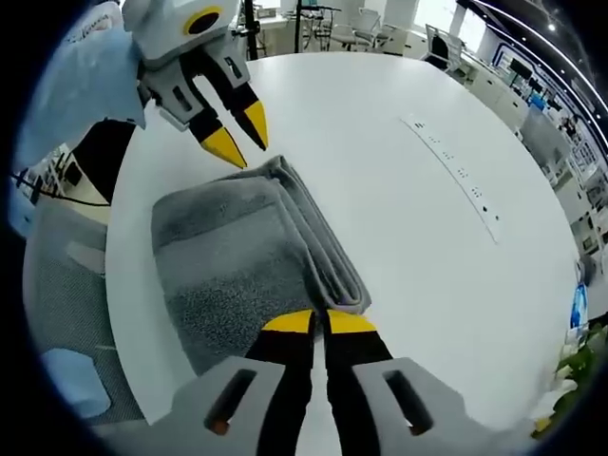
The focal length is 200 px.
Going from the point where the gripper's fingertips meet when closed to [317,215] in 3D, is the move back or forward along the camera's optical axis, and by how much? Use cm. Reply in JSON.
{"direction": "forward", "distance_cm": 6.5}

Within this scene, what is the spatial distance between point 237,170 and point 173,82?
0.15 metres

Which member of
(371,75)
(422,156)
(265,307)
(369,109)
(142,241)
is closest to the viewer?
(265,307)

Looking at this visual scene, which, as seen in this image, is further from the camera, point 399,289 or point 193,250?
point 399,289

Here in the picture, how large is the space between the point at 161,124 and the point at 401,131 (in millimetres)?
498

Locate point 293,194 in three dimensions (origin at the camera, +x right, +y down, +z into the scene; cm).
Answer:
(-2.0, -2.7, 19.7)

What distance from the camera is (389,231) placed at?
0.21 m

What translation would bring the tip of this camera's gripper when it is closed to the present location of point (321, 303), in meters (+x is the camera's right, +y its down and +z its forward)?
(-0.006, 0.003, 0.005)

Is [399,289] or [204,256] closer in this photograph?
[204,256]

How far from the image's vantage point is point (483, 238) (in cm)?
21.5

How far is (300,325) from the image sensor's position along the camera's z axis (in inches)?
3.53

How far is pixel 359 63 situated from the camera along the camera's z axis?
1.556 feet

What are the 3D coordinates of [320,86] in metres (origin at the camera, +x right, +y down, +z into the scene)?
(0.016, -0.292, 0.366)

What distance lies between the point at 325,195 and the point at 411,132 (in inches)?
8.74

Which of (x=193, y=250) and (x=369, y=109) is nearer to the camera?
(x=193, y=250)

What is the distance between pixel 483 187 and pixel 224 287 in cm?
40.7

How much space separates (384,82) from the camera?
0.41 m

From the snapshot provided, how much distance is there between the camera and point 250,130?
17.5 cm

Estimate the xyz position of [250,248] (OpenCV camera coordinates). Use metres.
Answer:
(-0.049, 0.021, 0.150)

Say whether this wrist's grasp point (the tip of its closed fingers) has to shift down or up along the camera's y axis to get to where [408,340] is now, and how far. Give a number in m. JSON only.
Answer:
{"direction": "down", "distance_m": 0.066}

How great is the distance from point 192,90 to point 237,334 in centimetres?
19.4

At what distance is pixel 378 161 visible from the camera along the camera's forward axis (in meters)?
0.26

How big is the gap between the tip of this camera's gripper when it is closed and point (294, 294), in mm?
26

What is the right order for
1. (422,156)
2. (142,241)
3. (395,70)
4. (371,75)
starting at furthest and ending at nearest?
(395,70) → (371,75) → (422,156) → (142,241)

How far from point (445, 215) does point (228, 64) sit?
0.31 meters

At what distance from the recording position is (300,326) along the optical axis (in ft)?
0.29

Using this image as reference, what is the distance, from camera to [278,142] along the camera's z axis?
274 mm
